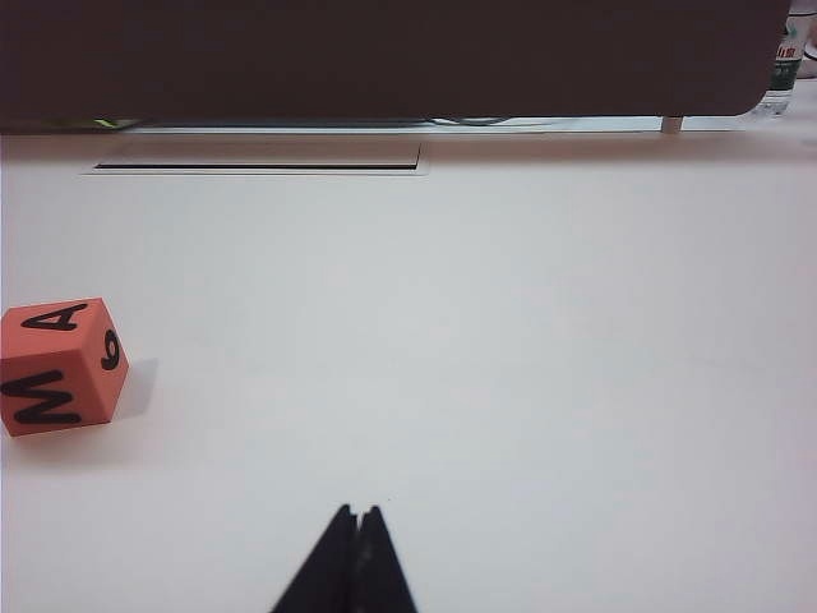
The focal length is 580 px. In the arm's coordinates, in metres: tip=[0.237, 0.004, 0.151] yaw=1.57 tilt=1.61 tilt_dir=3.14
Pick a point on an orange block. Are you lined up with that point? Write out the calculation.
Orange block: pixel (64, 365)
Spot straight below the gripper: below the picture
Error right in the picture ≈ -0.169 m
Error up in the picture ≈ 0.168 m
Picture right, in the arm's axes = (cos(yaw), sin(yaw)) = (cos(1.57), sin(1.57)) = (0.001, 1.000)
Picture up, in the arm's axes = (-sin(yaw), cos(yaw)) = (-1.000, 0.001)
Move = error right · picture right + error up · picture up = -0.169 · (0.001, 1.000) + 0.168 · (-1.000, 0.001) = (-0.168, -0.169) m
Target = tip + move = (0.237, 0.004) + (-0.168, -0.169) = (0.069, -0.165) m
Distance to move = √((-0.168)² + (-0.169)²) = 0.238 m
Lined up (within 0.02 m)? 0.238 ≥ 0.02, so no
